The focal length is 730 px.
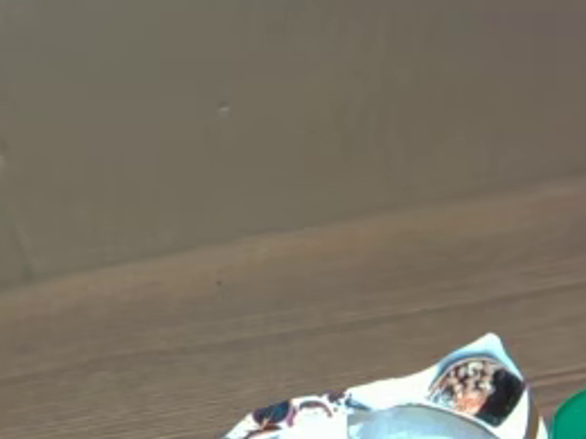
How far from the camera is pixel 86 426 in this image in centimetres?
41.4

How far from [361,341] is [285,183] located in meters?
0.190

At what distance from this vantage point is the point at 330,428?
0.322 m

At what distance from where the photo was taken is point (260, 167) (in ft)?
1.988

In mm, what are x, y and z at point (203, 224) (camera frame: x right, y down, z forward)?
(-77, 4, 618)

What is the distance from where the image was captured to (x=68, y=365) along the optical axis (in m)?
0.482

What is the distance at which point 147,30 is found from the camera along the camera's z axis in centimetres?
55.4

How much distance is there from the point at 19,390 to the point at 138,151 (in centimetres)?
22.0

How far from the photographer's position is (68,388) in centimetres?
45.5

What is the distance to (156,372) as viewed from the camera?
459 mm

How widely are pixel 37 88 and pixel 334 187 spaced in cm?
25.3

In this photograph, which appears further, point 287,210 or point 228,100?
point 287,210

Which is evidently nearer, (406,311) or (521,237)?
(406,311)

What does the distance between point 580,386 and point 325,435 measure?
152mm

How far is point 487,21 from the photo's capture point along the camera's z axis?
0.585m

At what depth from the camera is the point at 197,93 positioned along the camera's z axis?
0.576m

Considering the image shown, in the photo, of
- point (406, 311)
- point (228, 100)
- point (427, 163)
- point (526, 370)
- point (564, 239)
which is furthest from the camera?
point (427, 163)

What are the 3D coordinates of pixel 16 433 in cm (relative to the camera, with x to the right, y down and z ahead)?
(-16.8, 13.1, 41.7)

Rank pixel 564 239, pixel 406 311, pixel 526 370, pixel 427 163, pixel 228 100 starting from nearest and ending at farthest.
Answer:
pixel 526 370 < pixel 406 311 < pixel 564 239 < pixel 228 100 < pixel 427 163

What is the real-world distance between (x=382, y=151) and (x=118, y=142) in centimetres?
21.1

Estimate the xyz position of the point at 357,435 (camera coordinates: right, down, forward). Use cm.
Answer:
(2.6, 9.1, 31.2)

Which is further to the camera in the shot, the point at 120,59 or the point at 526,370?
the point at 120,59

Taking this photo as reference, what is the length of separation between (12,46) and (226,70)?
0.167 metres
